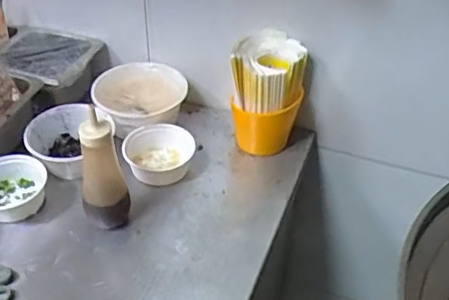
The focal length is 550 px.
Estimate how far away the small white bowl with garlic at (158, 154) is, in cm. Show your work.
Edge pixels: (121, 150), (196, 150)
True size ≈ 12.9 cm
Size in the image = 196 − 121 = 75 px
Depth = focal length × true size / size in the image = 550 × 12.9 / 75 = 94.6 cm
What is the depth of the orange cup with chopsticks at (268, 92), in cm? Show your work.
Edge pixels: (266, 29), (266, 156)
True size ≈ 21.6 cm
Size in the image = 156 − 29 = 127 px
Depth = focal length × true size / size in the image = 550 × 21.6 / 127 = 93.5 cm
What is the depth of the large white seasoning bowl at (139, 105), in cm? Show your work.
Edge pixels: (90, 94), (187, 94)
True size ≈ 18.3 cm
Size in the image = 187 − 90 = 97 px
Depth = focal length × true size / size in the image = 550 × 18.3 / 97 = 103.8 cm
